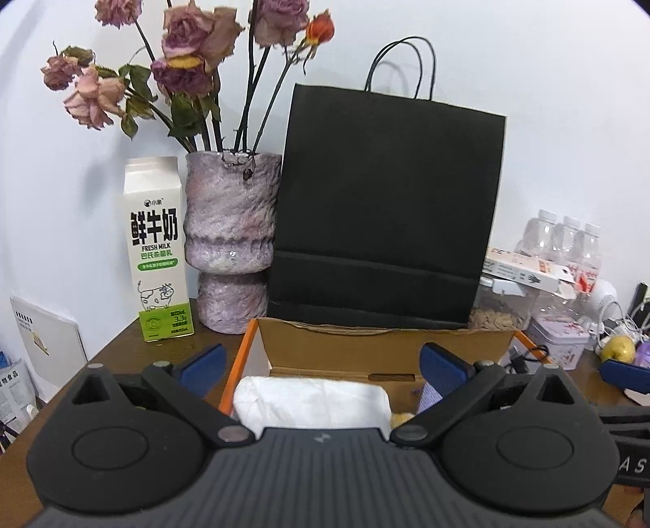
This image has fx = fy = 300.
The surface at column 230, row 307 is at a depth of 38.9 centimeters.
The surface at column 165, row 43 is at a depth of 19.1 centimeters.
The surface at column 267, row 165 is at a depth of 33.9 centimeters.
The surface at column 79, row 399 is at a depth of 6.2 centimeters.
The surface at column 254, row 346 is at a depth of 28.6 centimeters.
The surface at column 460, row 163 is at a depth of 30.2 centimeters.
